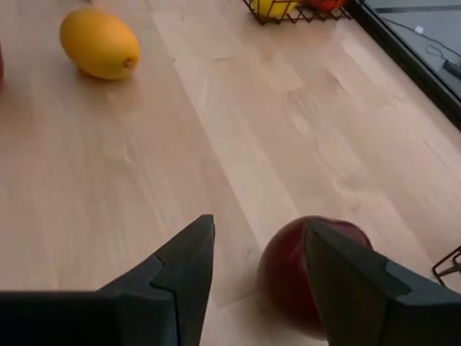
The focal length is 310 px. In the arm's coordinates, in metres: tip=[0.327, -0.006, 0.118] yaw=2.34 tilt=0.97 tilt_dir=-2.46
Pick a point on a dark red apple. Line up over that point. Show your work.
Dark red apple: at (284, 291)
Where the gripper would land: (225, 306)
Gap right in the picture ≈ 0.026 m
Gap up in the picture ≈ -0.005 m, after correcting for the viewing angle (in raw pixels, the point is above the landing spot)
Picture right, in the arm's axes = (cos(yaw), sin(yaw)) = (cos(2.34), sin(2.34)) = (-0.696, 0.718)
Picture up, in the arm's axes = (-sin(yaw), cos(yaw)) = (-0.718, -0.696)
Move = gap right × picture right + gap up × picture up = 0.026 × (-0.696, 0.718) + (-0.005) × (-0.718, -0.696) = (-0.015, 0.022) m
New position = tip + move = (0.327, -0.006) + (-0.015, 0.022) = (0.312, 0.016) m
Length of the move = √((-0.015)² + 0.022²) = 0.027 m
Already lined up (within 0.02 m)? 0.027 ≥ 0.02, so no
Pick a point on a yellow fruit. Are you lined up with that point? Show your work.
Yellow fruit: at (99, 41)
Where the gripper would land: (225, 306)
Gap right in the picture ≈ -0.119 m
Gap up in the picture ≈ 0.200 m
Picture right, in the arm's axes = (cos(yaw), sin(yaw)) = (cos(2.34), sin(2.34)) = (-0.696, 0.718)
Picture up, in the arm's axes = (-sin(yaw), cos(yaw)) = (-0.718, -0.696)
Move = gap right × picture right + gap up × picture up = -0.119 × (-0.696, 0.718) + 0.200 × (-0.718, -0.696) = (-0.061, -0.225) m
New position = tip + move = (0.327, -0.006) + (-0.061, -0.225) = (0.266, -0.231) m
Length of the move = √((-0.061)² + (-0.225)²) = 0.233 m
Lined up (within 0.02 m)? 0.233 ≥ 0.02, so no
